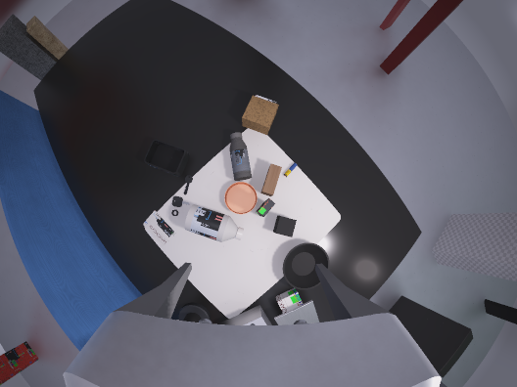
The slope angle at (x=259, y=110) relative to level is 0 deg.
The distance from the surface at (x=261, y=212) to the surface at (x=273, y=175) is 11.2cm.
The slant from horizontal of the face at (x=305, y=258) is 1 deg.
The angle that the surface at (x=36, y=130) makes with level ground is 90 deg.
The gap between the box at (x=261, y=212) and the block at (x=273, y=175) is 1.6cm.
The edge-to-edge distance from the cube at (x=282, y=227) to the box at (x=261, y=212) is 3.1cm.
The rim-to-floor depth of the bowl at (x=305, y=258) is 3.1cm.
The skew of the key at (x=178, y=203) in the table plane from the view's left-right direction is 10 deg.
